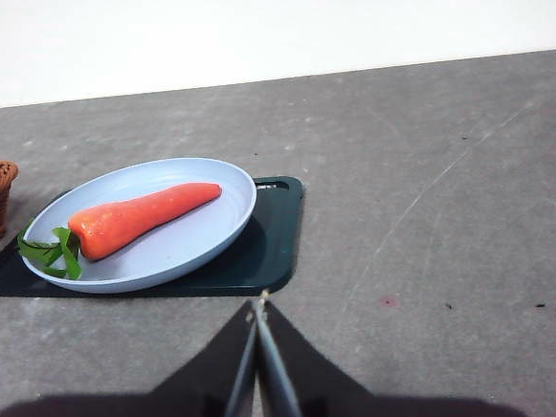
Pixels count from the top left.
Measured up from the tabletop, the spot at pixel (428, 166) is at 0.0 centimeters.
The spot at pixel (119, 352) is 0.0 centimeters above the tabletop.
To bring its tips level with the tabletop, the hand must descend 11.9 centimeters.
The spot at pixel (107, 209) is 4.5 centimeters above the tabletop.
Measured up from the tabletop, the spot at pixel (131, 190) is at 1.7 centimeters.
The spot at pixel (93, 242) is 3.3 centimeters above the tabletop.
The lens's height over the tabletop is 21.3 centimeters.
